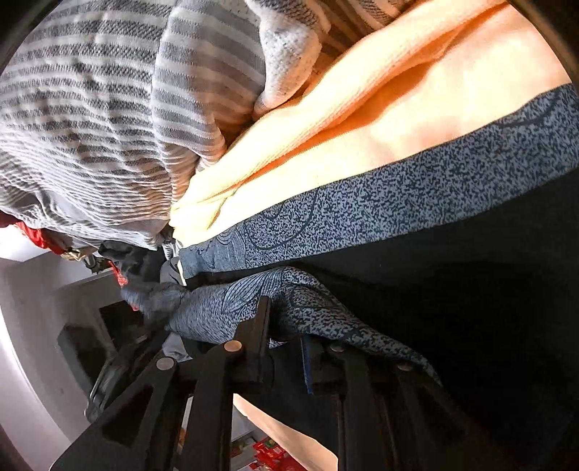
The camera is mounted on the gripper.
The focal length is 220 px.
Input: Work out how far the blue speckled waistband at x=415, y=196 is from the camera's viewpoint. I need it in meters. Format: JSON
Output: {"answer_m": 0.081}
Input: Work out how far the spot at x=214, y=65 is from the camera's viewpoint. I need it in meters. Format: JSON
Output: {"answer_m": 0.086}
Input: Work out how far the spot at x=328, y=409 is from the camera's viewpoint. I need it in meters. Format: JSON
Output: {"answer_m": 0.136}
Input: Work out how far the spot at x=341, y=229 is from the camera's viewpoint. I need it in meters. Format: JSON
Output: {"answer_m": 0.108}
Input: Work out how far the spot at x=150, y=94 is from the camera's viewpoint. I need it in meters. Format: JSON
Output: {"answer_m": 0.089}
